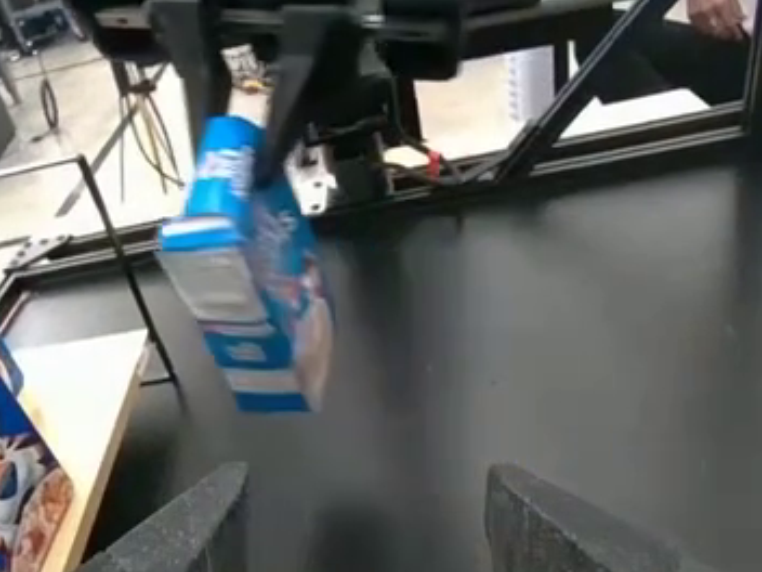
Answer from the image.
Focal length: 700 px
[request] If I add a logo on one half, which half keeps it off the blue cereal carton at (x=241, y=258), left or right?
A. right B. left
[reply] A.
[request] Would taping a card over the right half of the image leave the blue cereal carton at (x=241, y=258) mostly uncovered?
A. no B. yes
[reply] B.
